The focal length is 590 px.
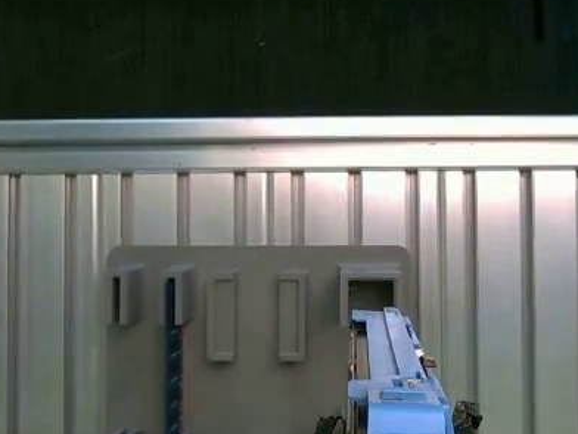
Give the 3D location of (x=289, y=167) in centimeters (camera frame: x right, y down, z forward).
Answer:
(0.1, -3.4, 40.6)

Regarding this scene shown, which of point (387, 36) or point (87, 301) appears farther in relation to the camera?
point (387, 36)

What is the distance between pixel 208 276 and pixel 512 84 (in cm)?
97.9

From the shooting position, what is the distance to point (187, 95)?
4.072ft

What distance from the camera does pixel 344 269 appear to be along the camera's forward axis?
1.221 feet

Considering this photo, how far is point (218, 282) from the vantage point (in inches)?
15.64

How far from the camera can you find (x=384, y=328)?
0.229 meters

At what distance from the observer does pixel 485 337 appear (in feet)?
1.293

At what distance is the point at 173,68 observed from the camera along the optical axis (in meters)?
1.243

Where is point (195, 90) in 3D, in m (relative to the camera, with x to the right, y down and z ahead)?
(-0.192, -0.263, 1.239)

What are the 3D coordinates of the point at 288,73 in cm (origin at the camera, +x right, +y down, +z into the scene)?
(0.0, -29.9, 121.8)

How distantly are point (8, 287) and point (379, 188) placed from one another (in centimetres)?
26.6

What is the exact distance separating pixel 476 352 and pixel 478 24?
95.9cm

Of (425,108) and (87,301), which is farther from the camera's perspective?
(425,108)

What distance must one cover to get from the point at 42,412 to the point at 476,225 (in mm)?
326

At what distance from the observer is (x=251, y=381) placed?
40.0 cm

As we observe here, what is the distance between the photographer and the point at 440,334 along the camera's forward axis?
0.397 metres

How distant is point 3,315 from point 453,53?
100.9 centimetres

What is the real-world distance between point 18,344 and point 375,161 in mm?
277

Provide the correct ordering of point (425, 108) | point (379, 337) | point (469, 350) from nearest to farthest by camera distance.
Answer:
point (379, 337) → point (469, 350) → point (425, 108)

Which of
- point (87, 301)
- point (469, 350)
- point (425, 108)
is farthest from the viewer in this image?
point (425, 108)

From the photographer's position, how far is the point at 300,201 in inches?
16.03

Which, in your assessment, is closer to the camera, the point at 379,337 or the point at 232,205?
the point at 379,337
